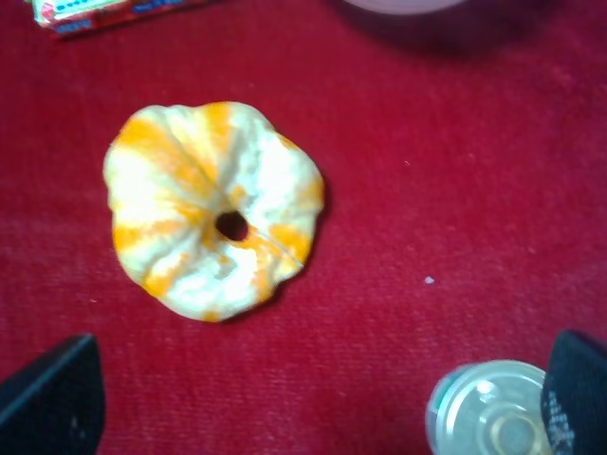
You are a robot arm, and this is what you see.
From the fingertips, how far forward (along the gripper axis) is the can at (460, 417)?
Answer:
4.0 in.
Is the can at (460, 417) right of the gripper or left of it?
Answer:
Right.
